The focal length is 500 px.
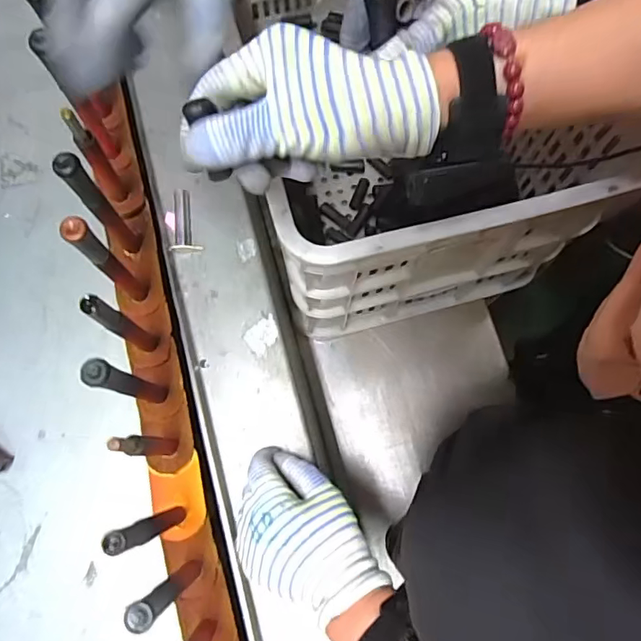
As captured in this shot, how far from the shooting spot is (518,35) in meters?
0.293

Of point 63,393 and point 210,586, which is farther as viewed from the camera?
point 63,393

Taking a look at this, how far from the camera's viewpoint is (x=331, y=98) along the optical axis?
11.62 inches

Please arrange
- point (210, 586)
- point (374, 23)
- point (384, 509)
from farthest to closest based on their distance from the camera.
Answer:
1. point (384, 509)
2. point (210, 586)
3. point (374, 23)

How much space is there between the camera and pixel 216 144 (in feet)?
0.977

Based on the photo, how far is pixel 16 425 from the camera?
47.8 centimetres

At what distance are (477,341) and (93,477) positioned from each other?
0.508 meters

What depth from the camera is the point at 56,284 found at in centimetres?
51.7

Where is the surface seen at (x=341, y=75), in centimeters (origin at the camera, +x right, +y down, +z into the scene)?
(1.3, -14.3, 29.9)

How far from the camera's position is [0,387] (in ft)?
1.600

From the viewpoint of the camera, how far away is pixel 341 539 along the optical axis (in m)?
0.384

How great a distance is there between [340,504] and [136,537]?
158 millimetres

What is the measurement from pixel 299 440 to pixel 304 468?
0.053 metres

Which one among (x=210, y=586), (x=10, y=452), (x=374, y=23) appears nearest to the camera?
(x=374, y=23)

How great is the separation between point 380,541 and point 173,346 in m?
0.357

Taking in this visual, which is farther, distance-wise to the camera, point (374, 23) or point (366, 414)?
point (366, 414)

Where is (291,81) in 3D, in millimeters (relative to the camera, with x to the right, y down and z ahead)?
(-16, -135, 291)

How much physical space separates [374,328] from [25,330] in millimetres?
414

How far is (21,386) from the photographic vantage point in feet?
1.606

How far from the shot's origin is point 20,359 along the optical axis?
1.630ft

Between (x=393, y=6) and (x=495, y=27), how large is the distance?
3.20 inches

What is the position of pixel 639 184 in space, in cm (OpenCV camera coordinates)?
(26.9, -11.3, 42.6)
